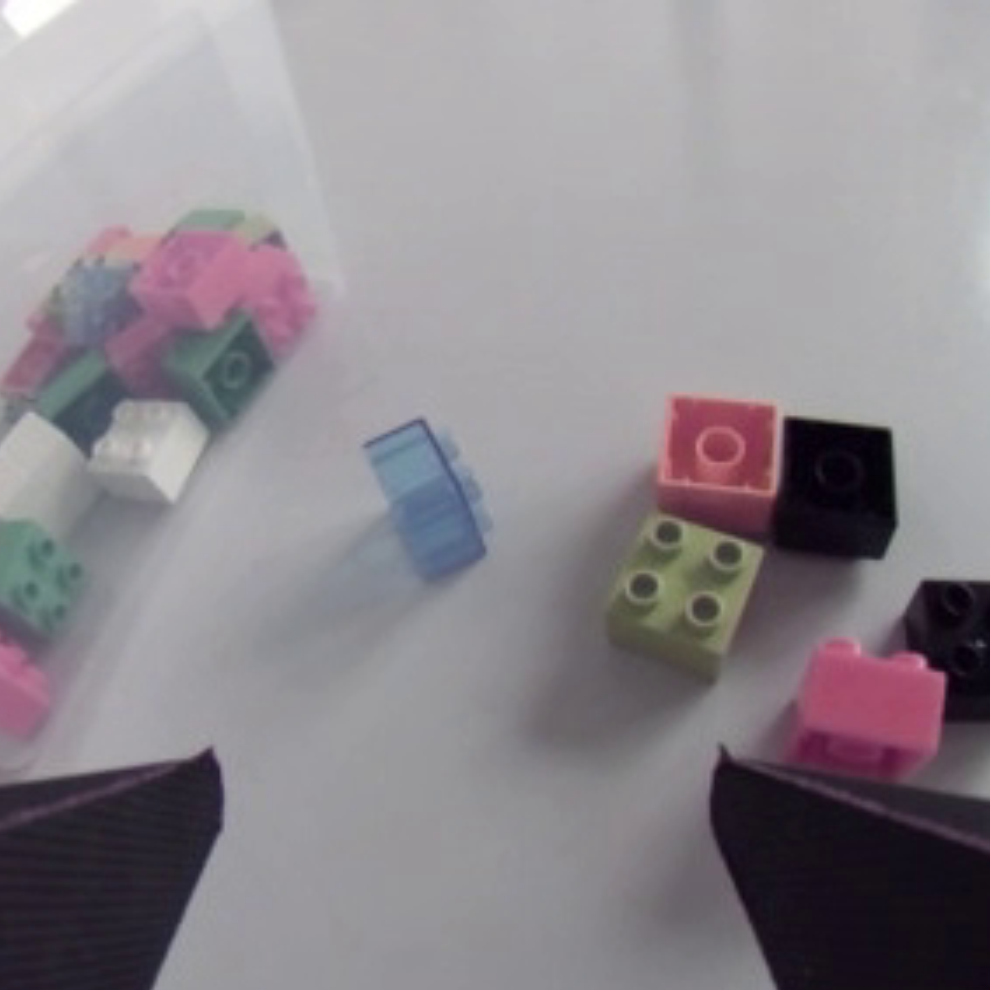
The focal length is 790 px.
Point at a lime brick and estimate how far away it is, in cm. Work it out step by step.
Location: (683, 585)
Opposite edges: (656, 655), (705, 527)
Apparent size = √((705 − 656)² + (655 − 527)²) = 137 px
Real size ≈ 3.5 cm
Distance = focal length × real size ÷ apparent size = 790 × 3.5 ÷ 137 = 20.2 cm
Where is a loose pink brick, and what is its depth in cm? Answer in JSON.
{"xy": [869, 701], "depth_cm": 15.3}
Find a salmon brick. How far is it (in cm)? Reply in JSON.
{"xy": [718, 456], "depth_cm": 21.1}
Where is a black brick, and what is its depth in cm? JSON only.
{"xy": [837, 488], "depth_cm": 19.0}
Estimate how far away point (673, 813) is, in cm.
18.2
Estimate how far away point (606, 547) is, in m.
0.222
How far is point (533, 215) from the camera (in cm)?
30.3
